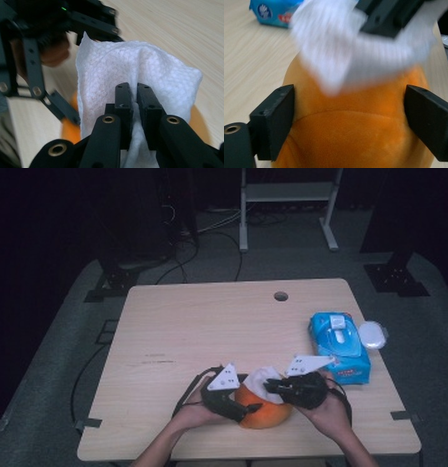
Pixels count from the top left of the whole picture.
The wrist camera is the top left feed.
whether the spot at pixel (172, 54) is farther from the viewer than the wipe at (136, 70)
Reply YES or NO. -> YES
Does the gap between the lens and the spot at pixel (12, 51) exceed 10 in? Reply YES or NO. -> NO
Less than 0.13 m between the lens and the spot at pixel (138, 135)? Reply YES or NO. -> YES
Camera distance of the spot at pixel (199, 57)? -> The spot at pixel (199, 57) lies at roughly 265 mm from the camera.
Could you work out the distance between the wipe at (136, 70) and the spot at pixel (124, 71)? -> The distance of the wipe at (136, 70) from the spot at pixel (124, 71) is about 9 mm.
